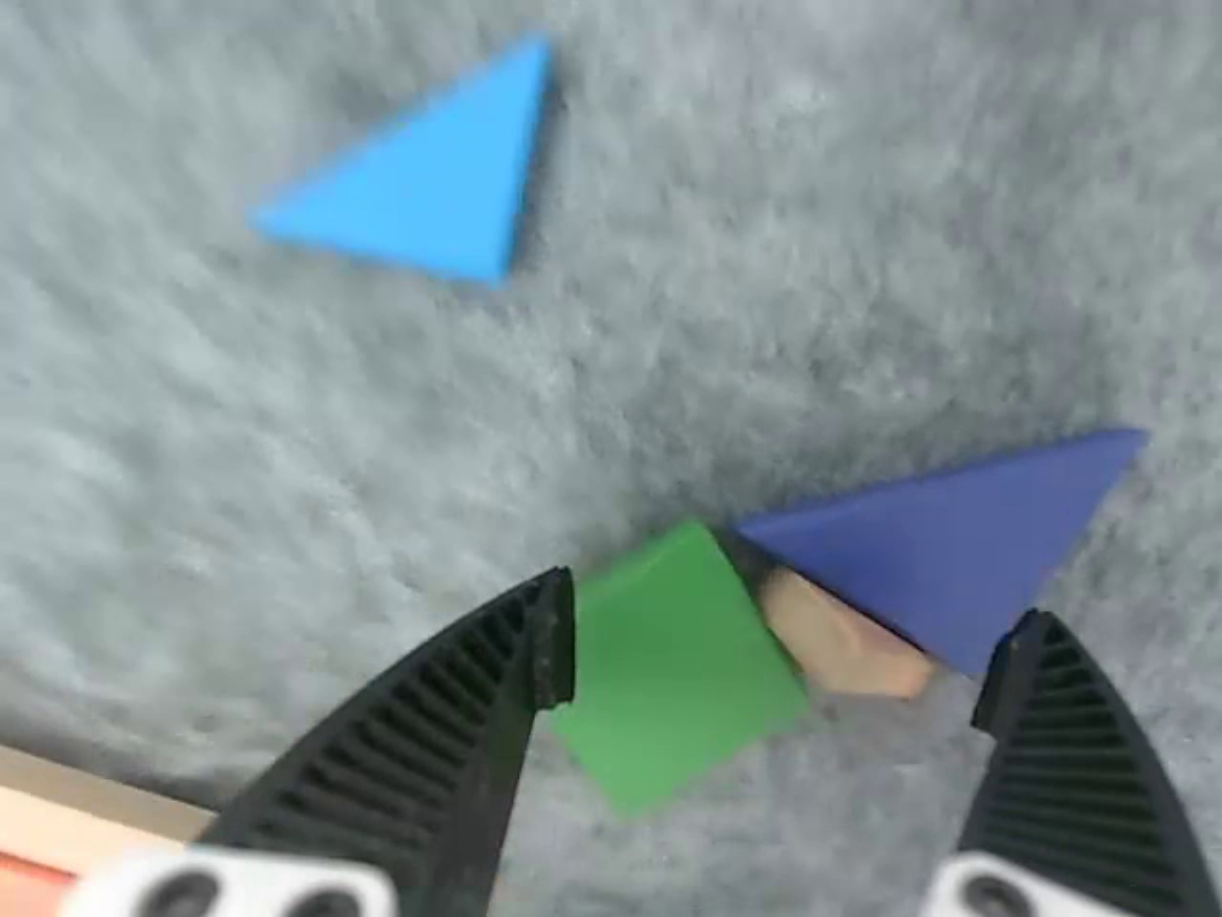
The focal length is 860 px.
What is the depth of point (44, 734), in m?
0.13
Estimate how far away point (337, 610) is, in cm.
13.5
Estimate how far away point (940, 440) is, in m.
0.14
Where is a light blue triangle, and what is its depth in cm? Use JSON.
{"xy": [422, 172], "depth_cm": 11.8}
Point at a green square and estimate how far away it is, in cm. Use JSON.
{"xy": [673, 660], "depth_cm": 13.3}
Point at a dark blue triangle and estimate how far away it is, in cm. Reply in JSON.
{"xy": [946, 545], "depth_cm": 13.7}
